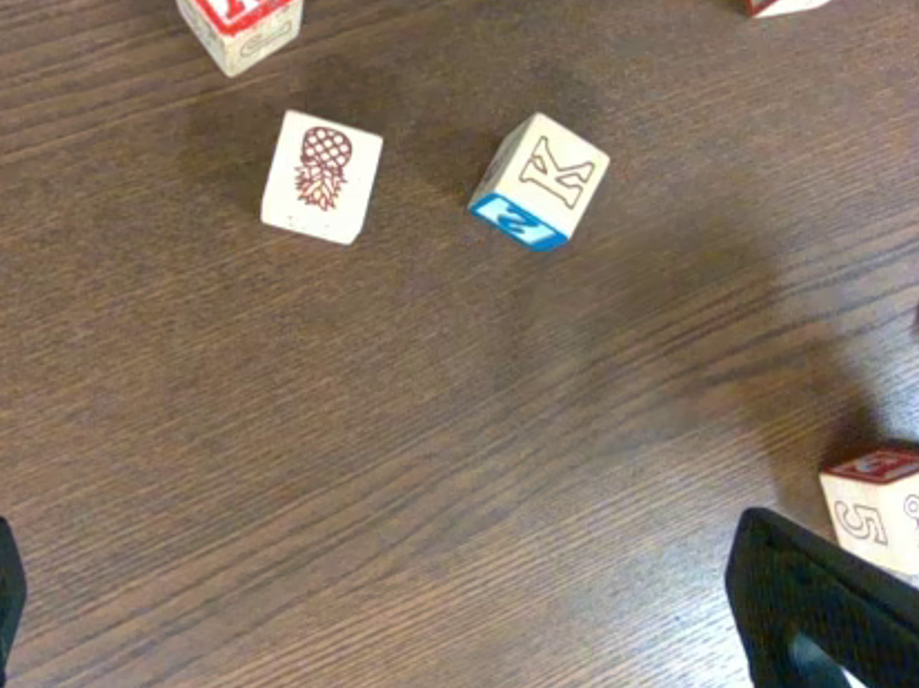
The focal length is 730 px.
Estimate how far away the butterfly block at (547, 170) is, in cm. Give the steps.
Real size ≈ 3.9 cm
Edge pixels: (509, 235), (570, 132)
Size in pixels = √((570 − 509)² + (235 − 132)²) = 120 px
Distance from the camera = focal length × real size ÷ size in pixels = 730 × 3.9 ÷ 120 = 23.7 cm
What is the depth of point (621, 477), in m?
0.26
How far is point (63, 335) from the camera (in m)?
0.23
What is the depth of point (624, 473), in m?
0.26
